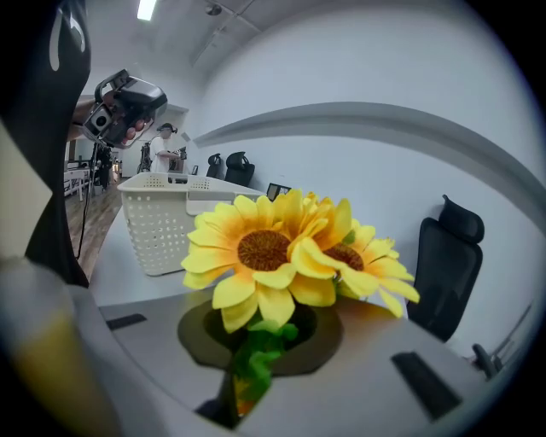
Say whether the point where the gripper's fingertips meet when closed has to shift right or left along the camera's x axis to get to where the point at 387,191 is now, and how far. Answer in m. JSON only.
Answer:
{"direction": "right", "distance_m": 0.659}

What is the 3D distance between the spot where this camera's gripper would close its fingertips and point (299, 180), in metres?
0.91

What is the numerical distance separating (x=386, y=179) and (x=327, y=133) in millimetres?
480

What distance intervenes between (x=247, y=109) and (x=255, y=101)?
0.11 m

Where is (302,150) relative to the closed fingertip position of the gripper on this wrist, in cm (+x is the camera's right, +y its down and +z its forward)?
(24.9, -54.6, 76.7)

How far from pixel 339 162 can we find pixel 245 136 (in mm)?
1064

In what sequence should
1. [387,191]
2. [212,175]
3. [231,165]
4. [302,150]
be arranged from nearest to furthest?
[387,191]
[302,150]
[231,165]
[212,175]

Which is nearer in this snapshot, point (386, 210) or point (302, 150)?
point (386, 210)

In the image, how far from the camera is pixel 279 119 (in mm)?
944

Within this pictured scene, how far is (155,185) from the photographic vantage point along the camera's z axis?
1.081 feet

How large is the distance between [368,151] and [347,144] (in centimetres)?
13.8

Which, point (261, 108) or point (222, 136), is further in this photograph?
point (222, 136)

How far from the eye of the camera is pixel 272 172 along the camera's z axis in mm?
1080

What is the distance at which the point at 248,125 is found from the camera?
1.20 metres

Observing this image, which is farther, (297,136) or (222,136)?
(222,136)

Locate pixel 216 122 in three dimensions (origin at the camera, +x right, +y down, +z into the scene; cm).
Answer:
(-71.3, -126.6, 141.5)

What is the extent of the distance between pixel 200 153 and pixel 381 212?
2.79 meters

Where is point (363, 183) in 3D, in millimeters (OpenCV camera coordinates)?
(545, -195, 642)

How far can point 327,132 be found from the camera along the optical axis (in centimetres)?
73.4

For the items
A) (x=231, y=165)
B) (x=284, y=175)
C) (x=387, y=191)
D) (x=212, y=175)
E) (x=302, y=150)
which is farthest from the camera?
(x=212, y=175)

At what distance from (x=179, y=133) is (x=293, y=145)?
3511 millimetres

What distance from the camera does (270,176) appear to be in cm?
109.5

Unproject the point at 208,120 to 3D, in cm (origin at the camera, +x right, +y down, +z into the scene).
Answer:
(-93.0, -147.0, 157.7)

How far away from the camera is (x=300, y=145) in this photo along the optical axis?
87.6 cm

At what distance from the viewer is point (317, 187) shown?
2.736 feet

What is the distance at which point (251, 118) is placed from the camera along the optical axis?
1.00m
